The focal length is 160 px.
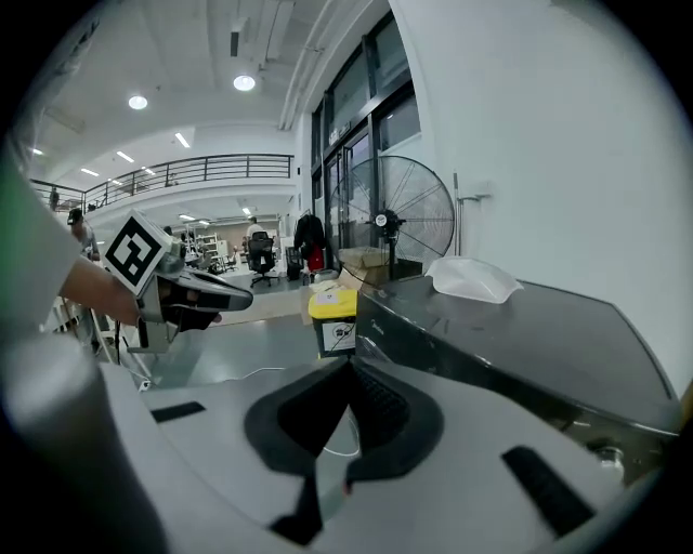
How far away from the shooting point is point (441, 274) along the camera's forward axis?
343 mm

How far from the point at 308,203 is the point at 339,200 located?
172.0 centimetres

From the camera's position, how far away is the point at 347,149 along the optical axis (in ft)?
7.389

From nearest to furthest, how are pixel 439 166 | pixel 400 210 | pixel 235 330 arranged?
1. pixel 439 166
2. pixel 400 210
3. pixel 235 330

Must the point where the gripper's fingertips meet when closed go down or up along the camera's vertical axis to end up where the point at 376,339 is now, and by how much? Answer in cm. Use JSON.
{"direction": "down", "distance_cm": 7.7}

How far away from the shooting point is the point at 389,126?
1.510 m

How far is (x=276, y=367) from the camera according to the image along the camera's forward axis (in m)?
1.146

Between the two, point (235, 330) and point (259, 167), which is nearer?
point (235, 330)

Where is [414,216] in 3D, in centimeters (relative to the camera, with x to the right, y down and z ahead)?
(44.6, -41.4, 106.1)

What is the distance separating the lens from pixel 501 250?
617 mm

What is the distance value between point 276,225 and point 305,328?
5.698 meters

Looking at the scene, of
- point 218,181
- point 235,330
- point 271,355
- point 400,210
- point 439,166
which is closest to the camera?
point 439,166

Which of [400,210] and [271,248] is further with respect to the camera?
[271,248]

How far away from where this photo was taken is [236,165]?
376.1 cm

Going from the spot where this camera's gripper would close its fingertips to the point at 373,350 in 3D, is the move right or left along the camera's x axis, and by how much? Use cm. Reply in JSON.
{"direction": "right", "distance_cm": 5.7}

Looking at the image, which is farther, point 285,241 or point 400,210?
point 285,241

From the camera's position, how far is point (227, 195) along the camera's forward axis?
3784 mm

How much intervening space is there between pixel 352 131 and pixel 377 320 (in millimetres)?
2772

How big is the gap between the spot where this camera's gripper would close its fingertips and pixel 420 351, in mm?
160

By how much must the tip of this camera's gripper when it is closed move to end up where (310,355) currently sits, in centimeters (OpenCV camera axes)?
(-33.9, 63.2, 119.8)

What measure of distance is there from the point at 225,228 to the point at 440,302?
823.3 cm

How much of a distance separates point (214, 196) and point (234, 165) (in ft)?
3.747

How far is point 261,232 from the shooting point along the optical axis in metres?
3.023

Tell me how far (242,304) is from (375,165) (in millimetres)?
2094

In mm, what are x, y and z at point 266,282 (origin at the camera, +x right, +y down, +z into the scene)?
(-1949, 161, 3567)

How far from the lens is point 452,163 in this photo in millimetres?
745

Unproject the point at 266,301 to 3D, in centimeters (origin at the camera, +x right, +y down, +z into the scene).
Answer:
(-136.2, 41.3, 247.9)
